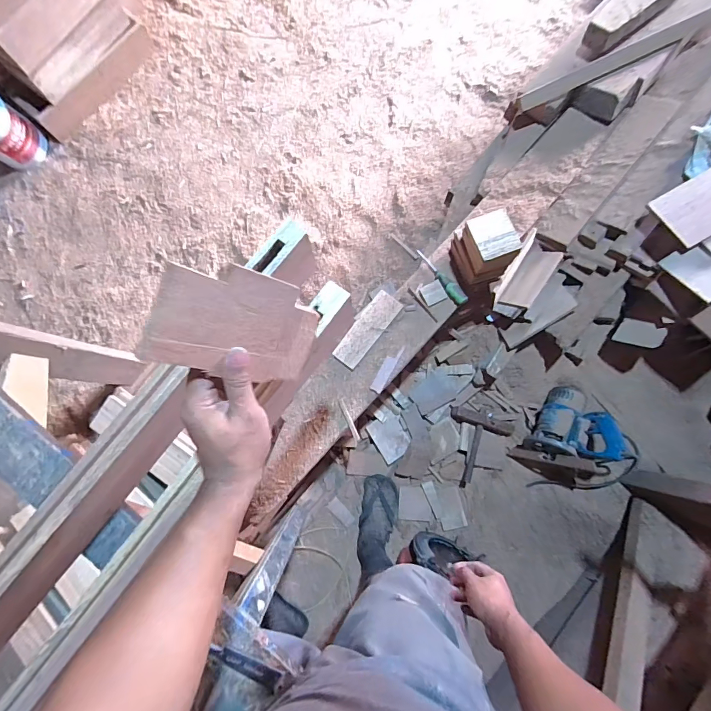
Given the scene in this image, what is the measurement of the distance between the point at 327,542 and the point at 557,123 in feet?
4.610

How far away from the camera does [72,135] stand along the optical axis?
138.3 centimetres

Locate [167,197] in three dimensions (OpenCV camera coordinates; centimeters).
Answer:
(-66.1, -55.5, 141.3)

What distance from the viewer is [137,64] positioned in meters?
1.419

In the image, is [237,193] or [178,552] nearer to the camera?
[178,552]

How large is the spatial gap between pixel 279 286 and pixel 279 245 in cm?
15.5

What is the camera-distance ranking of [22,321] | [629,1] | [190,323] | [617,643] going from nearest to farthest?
1. [190,323]
2. [617,643]
3. [629,1]
4. [22,321]

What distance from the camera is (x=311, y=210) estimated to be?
1.410m

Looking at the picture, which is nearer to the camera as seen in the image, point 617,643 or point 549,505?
point 617,643

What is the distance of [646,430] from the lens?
1.121m

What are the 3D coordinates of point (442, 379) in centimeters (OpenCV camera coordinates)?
(27.7, 7.6, 128.4)

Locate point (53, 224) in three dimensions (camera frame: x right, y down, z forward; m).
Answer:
(-1.051, -0.455, 1.402)

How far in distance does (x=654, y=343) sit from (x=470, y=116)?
3.252ft

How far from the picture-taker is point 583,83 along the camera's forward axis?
1068mm

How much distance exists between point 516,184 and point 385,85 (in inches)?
28.03

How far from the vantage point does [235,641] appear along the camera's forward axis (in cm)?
54.1

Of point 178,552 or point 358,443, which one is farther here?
point 358,443

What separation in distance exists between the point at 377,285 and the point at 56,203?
1.149m

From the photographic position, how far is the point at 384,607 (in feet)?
2.126

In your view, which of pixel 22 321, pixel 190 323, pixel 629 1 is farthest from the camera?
pixel 22 321

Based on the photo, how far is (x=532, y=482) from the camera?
4.049 ft

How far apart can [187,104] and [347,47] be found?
622 millimetres

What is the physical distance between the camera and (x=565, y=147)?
3.806 feet
